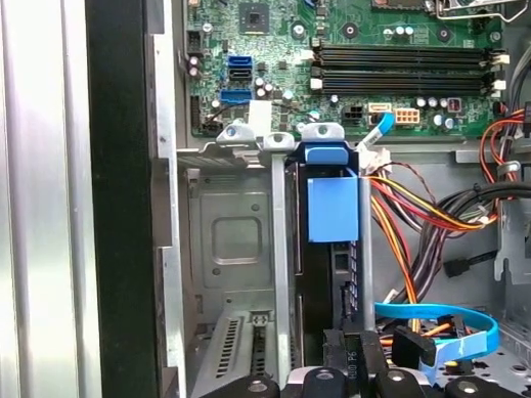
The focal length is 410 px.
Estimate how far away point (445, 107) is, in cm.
31.8
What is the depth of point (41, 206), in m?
0.298
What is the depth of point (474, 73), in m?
0.321
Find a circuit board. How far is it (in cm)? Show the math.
Pixel: (259, 13)
Endpoints: (187, 39), (500, 39)
Size in pixels = 500 - 187 = 313 px
Actual size ≈ 24.5 cm
Depth = focal length * actual size / size in pixels = 410 * 24.5 / 313 = 32.1 cm
